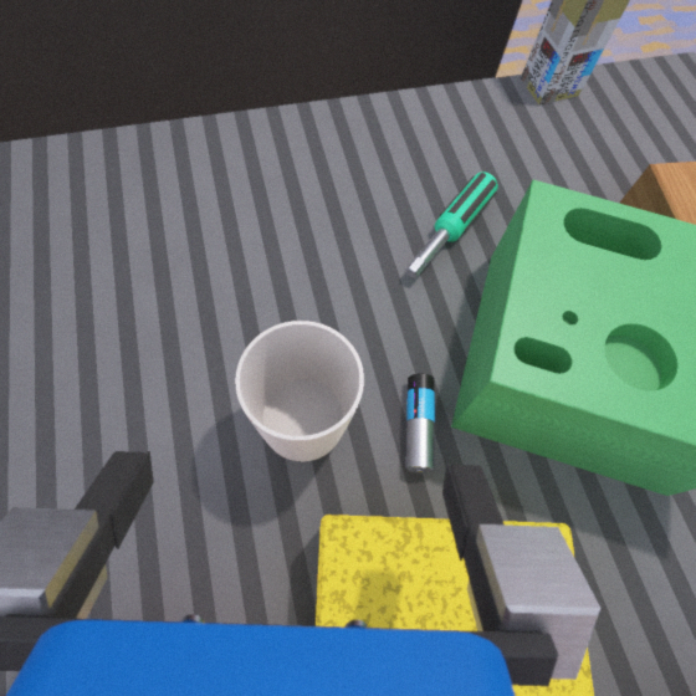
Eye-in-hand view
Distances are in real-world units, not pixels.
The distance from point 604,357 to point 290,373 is 14.9 centimetres.
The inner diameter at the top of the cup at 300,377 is 5.1 centimetres.
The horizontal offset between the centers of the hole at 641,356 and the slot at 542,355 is 4.4 centimetres.
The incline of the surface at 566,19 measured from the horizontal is 90 deg.
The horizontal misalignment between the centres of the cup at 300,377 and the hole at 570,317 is 12.3 centimetres.
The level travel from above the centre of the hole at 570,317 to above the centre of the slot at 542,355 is 2.4 centimetres.
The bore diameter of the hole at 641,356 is 3.2 centimetres.
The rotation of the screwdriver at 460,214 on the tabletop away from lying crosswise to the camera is 53 deg.
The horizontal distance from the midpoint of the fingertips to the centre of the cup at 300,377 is 4.6 centimetres.
